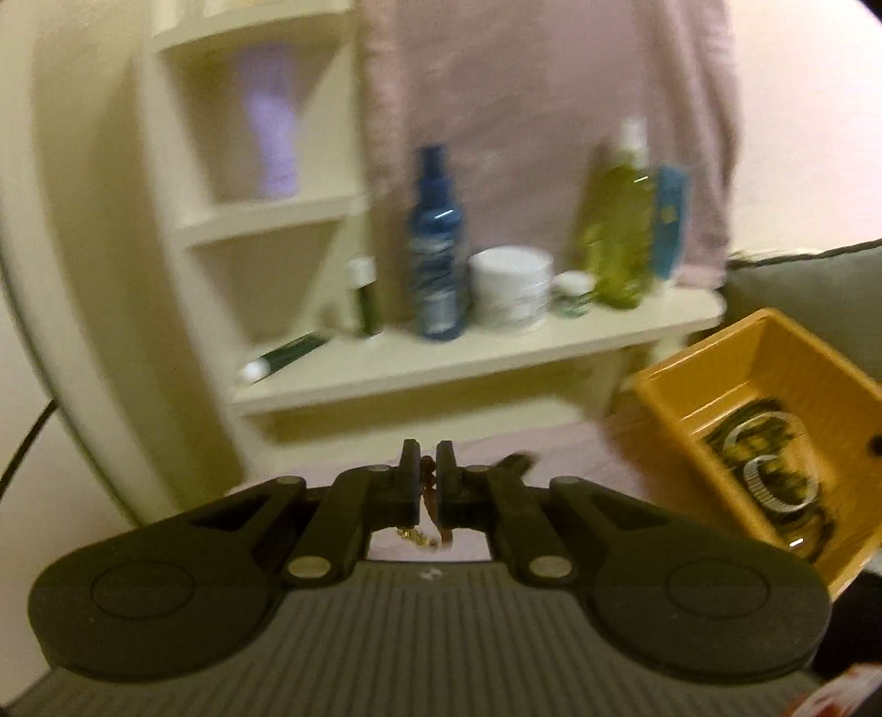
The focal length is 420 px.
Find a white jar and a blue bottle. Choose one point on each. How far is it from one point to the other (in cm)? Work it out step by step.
White jar: at (510, 277), depth ≈ 30.4 cm
Blue bottle: at (436, 220), depth ≈ 27.8 cm
Gap across the image ≈ 6.6 cm
Depth gap = 30.4 - 27.8 = 2.6 cm
Total distance = √(gap across the image² + depth gap²) = √(6.6² + 2.6²) = 7.1 cm
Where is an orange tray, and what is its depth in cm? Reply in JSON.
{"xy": [764, 357], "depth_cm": 34.3}
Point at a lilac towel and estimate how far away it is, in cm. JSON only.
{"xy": [525, 85], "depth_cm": 27.6}
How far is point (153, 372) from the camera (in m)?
0.339
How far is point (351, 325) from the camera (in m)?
0.357
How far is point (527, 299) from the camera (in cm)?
31.0
